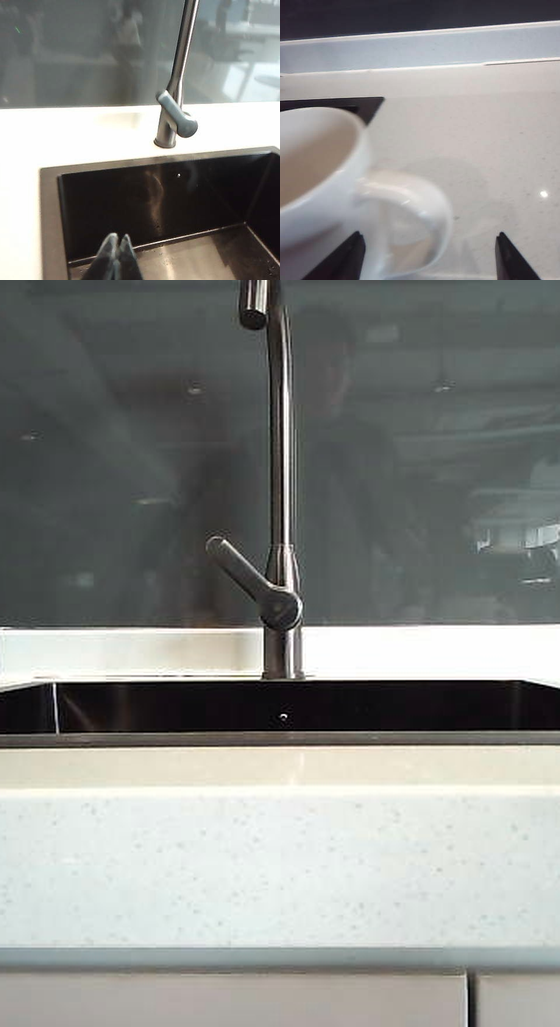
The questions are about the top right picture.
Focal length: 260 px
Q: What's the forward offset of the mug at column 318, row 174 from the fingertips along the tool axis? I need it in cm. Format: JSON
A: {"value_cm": 6.4}
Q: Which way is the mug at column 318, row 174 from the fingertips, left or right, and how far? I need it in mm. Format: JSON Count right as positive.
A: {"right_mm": -77}
